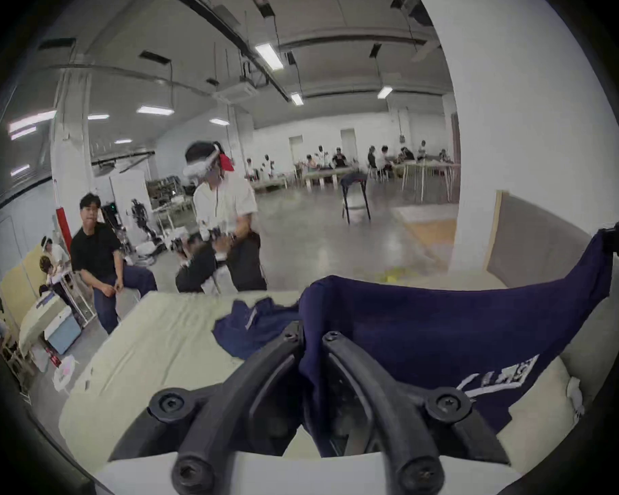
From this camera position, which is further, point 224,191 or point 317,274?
point 317,274

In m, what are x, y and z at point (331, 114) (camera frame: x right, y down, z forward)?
(0.793, -4.884, 5.998)

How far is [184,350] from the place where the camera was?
1.911ft

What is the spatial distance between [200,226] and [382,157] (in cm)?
630.2

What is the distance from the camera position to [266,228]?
3.409 meters

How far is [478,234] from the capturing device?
0.803 meters

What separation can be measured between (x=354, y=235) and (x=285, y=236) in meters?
1.030

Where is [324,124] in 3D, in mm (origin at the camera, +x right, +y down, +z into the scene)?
(542, -4526, 6155)

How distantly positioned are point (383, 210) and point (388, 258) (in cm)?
169.6

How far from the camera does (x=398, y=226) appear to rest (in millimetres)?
2569

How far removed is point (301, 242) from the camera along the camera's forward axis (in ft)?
8.707

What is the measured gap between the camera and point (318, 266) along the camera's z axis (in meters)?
2.040

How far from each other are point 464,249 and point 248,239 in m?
1.386

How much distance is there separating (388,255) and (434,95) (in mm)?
8330

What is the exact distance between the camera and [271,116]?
6.095m

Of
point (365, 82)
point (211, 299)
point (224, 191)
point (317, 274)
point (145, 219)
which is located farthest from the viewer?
point (365, 82)

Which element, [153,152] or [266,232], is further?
[153,152]

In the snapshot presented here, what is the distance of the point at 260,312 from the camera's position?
694 mm

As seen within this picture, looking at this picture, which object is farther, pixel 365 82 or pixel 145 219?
pixel 365 82

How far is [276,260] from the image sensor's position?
2312 millimetres

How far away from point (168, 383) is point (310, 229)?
107.14 inches

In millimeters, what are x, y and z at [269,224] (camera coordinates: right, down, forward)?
(-746, -435, 3576)

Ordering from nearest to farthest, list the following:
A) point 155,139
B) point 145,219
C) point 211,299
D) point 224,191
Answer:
point 211,299 < point 224,191 < point 145,219 < point 155,139
